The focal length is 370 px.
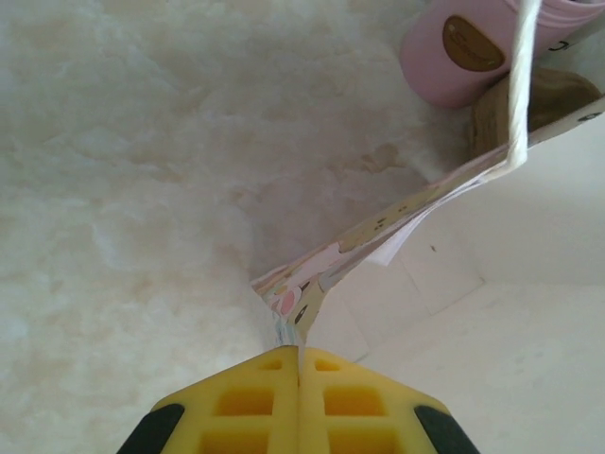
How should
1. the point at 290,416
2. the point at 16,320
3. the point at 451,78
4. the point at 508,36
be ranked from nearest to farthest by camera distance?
1. the point at 290,416
2. the point at 508,36
3. the point at 16,320
4. the point at 451,78

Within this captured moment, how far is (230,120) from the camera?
0.35m

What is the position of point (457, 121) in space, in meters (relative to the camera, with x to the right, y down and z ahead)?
(0.169, -0.114, 0.389)

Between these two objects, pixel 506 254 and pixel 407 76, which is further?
pixel 407 76

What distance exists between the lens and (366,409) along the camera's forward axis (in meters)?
0.07

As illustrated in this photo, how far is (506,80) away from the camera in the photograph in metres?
0.31

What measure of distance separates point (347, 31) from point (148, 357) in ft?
1.20

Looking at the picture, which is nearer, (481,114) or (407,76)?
(481,114)

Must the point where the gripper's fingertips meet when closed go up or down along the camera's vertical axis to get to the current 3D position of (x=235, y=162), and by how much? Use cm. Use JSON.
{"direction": "up", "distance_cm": 9.7}

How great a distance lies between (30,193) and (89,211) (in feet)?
0.17

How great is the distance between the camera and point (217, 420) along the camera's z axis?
62mm

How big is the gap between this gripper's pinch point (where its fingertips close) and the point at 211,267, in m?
0.25

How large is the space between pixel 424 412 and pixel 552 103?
0.37m

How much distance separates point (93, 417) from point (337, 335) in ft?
0.71

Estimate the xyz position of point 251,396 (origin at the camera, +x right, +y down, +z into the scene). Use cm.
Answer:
(-0.9, 3.2, 7.1)

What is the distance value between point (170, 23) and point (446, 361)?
38.4 centimetres

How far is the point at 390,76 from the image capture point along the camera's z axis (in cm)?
38.3

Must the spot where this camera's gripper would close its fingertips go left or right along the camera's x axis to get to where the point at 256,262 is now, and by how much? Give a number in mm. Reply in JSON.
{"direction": "left", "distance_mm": 37}

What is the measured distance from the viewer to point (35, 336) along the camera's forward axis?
303 millimetres

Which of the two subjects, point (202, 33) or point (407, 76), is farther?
point (407, 76)

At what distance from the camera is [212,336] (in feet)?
1.07

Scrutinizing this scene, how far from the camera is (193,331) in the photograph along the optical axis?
1.059ft

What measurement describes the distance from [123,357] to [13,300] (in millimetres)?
101

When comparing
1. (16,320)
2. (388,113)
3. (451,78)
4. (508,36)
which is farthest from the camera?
(388,113)

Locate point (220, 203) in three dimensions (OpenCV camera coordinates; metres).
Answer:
(-0.069, -0.024, 0.340)

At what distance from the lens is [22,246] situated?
0.31 m

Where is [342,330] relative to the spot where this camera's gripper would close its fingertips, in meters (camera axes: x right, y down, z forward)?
(0.042, 0.058, 0.247)
